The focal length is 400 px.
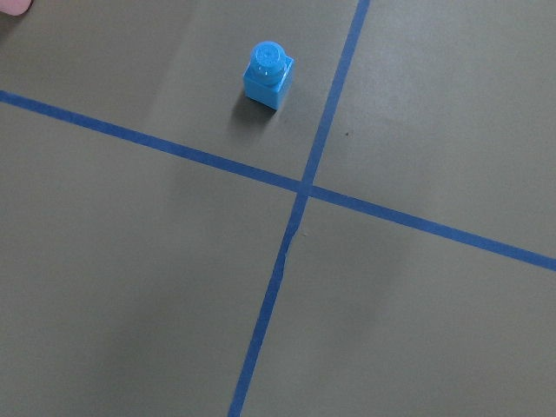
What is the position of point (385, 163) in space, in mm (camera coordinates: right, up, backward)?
(92, 37, -346)

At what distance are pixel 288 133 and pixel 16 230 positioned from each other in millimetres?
243

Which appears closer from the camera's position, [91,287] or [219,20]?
[91,287]

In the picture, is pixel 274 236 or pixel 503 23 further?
pixel 503 23

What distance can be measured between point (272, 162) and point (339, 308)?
0.442 ft

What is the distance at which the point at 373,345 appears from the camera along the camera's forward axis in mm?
329

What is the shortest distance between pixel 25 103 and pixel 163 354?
246 mm

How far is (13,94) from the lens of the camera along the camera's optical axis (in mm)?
349

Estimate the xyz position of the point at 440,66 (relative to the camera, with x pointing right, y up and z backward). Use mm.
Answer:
(143, 125, -357)

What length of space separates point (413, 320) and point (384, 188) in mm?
112

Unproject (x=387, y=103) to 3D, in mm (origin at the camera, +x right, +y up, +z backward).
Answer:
(95, 91, -353)

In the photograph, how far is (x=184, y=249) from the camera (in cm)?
33.6

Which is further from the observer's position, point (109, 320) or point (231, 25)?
point (231, 25)

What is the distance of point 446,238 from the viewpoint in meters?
0.34

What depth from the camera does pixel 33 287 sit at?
330 mm

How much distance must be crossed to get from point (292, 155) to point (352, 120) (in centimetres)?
6.1

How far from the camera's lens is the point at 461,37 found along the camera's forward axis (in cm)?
36.1

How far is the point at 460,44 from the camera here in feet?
1.18

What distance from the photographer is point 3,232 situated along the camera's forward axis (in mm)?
335

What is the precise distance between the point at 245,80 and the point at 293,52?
0.215ft

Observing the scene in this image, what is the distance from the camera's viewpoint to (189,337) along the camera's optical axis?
0.33 m
